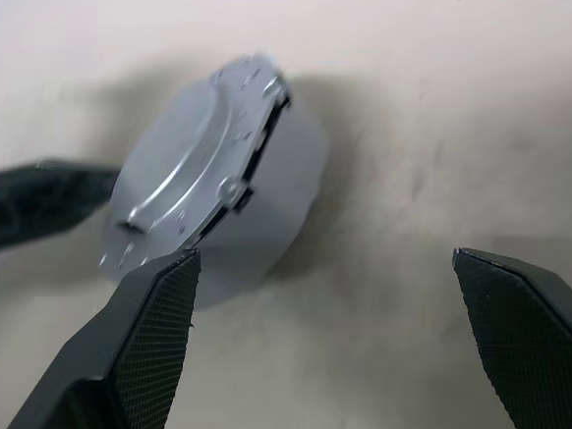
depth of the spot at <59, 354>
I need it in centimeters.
6.0 cm
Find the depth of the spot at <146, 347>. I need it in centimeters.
6.6 cm
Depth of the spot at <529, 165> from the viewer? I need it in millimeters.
120 mm
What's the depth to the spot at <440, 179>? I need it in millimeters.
130 mm
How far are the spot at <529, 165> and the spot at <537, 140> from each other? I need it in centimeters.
0.9 cm
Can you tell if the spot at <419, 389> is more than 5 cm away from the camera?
Yep
